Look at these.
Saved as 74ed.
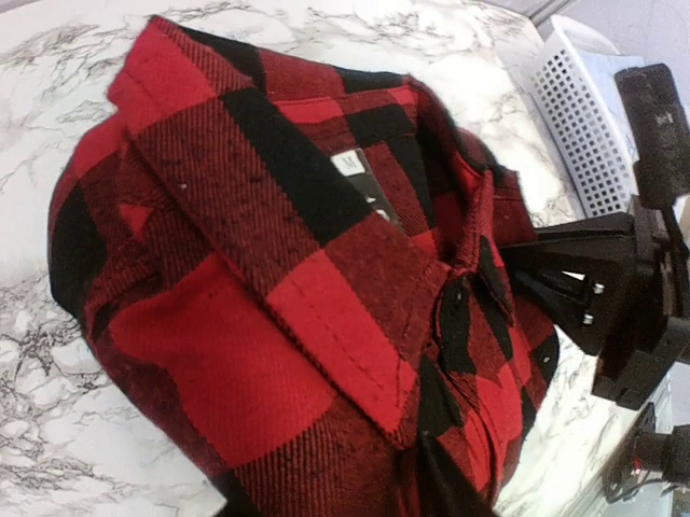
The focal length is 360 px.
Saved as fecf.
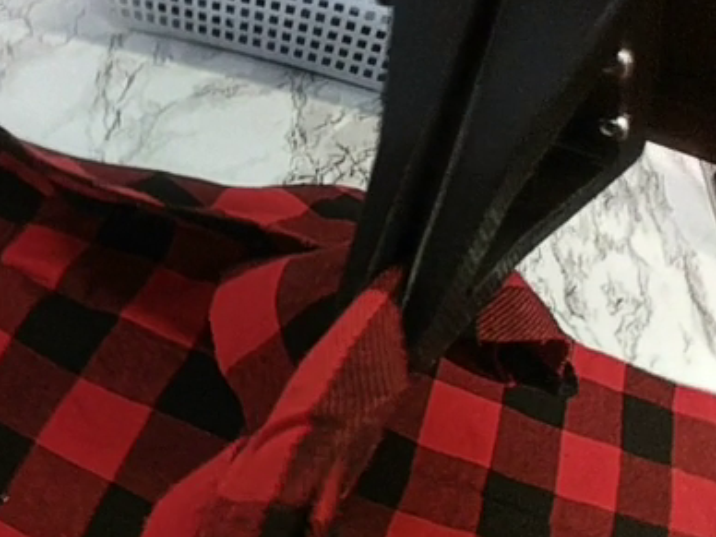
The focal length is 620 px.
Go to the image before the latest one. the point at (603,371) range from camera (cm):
13.9
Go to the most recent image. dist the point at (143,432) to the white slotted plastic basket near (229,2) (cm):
28.9
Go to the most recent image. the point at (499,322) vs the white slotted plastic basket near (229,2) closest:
point at (499,322)
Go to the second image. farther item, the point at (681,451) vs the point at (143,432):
point at (681,451)
